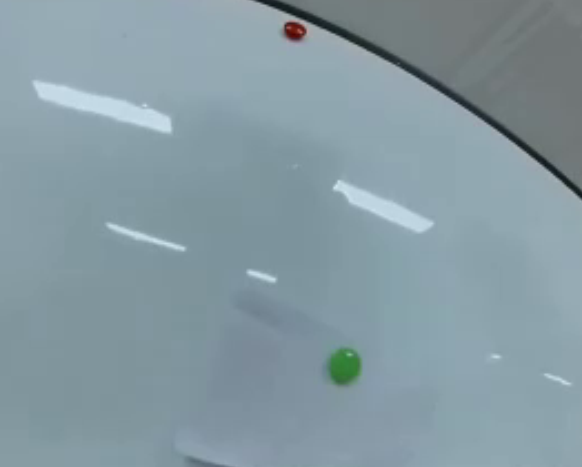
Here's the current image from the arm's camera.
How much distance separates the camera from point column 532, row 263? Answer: 0.401m
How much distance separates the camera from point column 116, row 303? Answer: 0.243m
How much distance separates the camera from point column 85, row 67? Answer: 0.318m
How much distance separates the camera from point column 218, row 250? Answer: 0.283m
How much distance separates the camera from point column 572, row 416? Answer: 0.334m
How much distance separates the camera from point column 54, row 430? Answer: 0.192m
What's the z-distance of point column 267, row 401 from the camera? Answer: 0.244m
